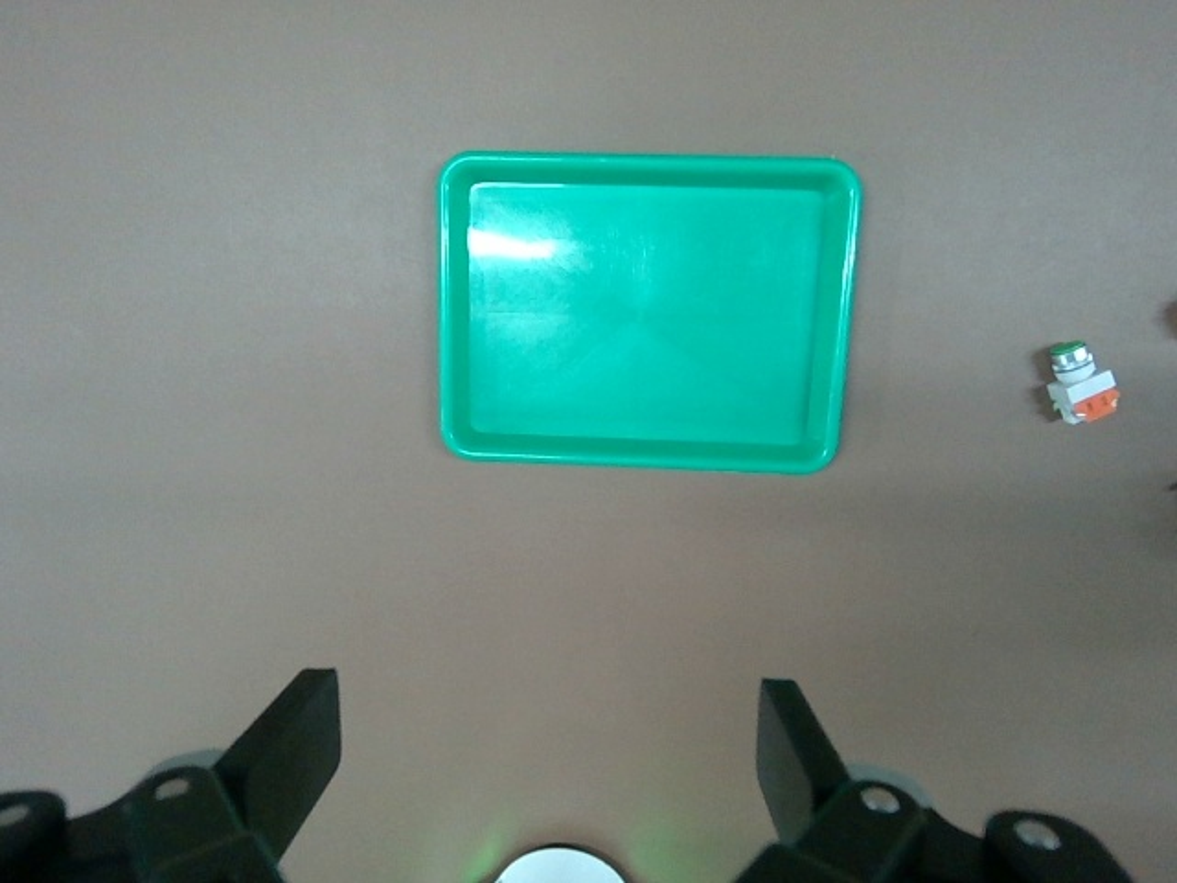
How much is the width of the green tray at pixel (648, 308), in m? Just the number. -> 0.334
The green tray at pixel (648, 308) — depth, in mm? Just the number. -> 606
